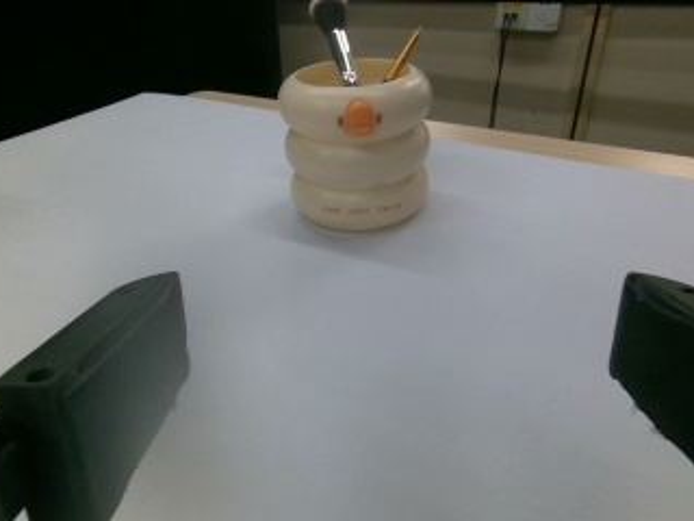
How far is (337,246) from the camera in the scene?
322 millimetres

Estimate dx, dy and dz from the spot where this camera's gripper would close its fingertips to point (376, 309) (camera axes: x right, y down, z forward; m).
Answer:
(0.005, 0.021, 0.154)

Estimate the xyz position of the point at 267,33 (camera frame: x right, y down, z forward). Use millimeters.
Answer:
(-237, -678, 1408)

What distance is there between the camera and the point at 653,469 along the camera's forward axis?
0.178 meters

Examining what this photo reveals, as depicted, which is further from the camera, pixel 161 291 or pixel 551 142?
pixel 551 142

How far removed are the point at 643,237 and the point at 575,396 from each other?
6.05 inches

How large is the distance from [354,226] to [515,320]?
4.92 inches

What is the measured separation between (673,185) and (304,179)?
0.285 metres

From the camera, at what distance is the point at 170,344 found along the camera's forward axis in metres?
0.083

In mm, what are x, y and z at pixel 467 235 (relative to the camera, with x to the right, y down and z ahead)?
(83, -17, 323)

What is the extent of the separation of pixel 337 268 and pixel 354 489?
0.147 m

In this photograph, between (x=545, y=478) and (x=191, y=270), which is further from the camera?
(x=191, y=270)

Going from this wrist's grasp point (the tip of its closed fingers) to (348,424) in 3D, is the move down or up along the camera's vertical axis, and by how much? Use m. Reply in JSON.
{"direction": "down", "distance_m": 0.065}

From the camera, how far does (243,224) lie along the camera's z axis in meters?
0.354

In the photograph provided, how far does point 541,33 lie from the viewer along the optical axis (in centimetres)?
132.4

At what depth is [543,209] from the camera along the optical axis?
13.56 inches

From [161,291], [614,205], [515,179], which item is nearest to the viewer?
[161,291]

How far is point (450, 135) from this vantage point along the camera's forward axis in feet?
1.742

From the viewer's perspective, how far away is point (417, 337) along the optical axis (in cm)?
24.6

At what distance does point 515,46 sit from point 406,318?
4.519ft

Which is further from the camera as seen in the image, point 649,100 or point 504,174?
point 649,100

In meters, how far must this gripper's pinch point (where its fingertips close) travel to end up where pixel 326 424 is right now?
0.116

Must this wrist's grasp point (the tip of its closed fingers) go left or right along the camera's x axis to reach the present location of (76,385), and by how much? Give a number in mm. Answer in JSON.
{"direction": "left", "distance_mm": 45}

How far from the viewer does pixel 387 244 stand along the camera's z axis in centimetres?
31.9

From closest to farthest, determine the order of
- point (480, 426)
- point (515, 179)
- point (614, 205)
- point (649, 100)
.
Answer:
point (480, 426) < point (614, 205) < point (515, 179) < point (649, 100)

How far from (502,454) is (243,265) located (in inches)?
7.59

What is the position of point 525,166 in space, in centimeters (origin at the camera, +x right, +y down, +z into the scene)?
(15.5, -8.2, 40.5)
